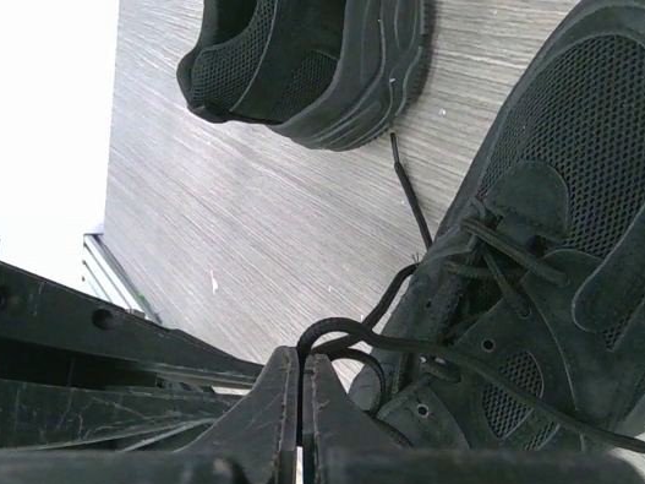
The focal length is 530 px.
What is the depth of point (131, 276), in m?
0.67
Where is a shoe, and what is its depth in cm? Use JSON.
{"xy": [301, 66], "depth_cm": 24.8}
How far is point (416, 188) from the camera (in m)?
0.29
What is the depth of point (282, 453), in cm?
7.3
